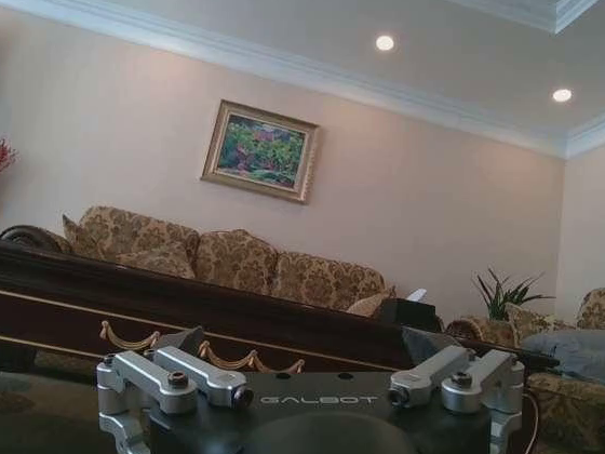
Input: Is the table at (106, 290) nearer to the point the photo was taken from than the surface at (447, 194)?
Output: yes
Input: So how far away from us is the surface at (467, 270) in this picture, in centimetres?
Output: Its depth is about 339.1 cm.
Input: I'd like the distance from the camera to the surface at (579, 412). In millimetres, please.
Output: 1339 mm or so.
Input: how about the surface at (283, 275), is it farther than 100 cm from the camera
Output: yes
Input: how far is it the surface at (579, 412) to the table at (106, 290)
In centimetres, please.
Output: Estimated: 144.0 cm.
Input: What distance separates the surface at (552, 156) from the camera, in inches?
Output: Approximately 148.5 in.
